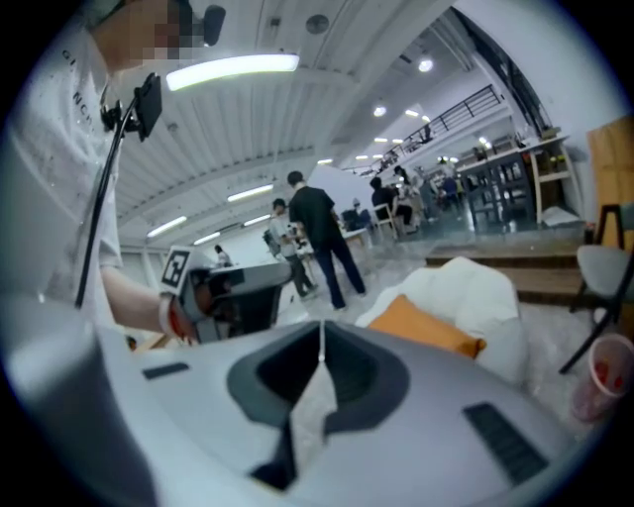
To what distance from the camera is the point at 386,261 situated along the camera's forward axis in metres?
2.511

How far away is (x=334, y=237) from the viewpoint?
1.620 metres

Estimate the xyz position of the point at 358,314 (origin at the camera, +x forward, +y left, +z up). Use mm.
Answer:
(1434, -378, -672)

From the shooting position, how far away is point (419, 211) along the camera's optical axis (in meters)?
2.732

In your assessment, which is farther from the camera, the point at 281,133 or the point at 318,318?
the point at 281,133

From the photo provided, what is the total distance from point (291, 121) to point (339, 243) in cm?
221.1

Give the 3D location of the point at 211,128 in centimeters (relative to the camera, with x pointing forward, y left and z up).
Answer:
(143.8, 151.3, 166.8)

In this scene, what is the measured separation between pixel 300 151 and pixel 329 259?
2.743 meters

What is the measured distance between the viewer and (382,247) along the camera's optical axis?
2.626 m

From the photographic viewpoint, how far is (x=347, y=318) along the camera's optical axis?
1447 mm

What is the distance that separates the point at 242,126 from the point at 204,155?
2.730 feet

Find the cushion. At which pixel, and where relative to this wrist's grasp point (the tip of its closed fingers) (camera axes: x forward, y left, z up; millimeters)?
(427, 321), offset (330, -387, -206)

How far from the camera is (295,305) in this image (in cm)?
227.1

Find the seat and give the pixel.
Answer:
(475, 287)

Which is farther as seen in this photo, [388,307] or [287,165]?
[287,165]

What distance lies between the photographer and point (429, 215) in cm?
281.9

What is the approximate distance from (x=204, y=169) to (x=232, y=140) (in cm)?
86.3

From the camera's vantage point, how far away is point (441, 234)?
1.828 metres

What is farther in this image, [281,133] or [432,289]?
[281,133]
